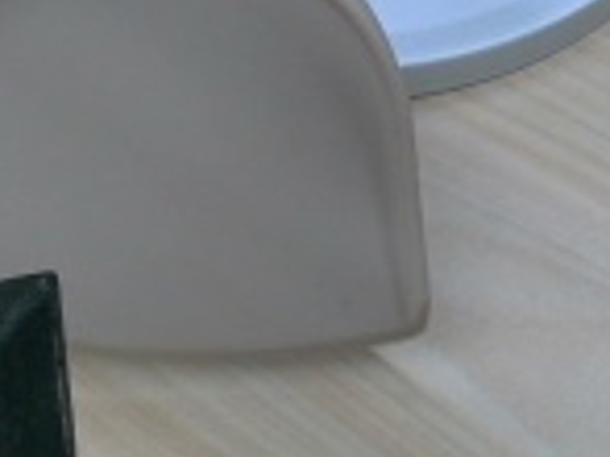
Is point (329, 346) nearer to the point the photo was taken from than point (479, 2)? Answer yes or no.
yes

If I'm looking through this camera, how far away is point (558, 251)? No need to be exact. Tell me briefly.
Around 21 centimetres.

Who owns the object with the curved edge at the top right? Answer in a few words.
Can't tell from the photo

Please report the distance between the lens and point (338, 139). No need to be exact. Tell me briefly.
About 17 centimetres.

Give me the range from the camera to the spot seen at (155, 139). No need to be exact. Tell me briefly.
Close to 17 centimetres.

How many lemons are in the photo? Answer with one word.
Zero

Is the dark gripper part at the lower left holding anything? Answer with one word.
Nothing

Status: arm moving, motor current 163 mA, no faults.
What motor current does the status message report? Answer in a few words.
163 mA

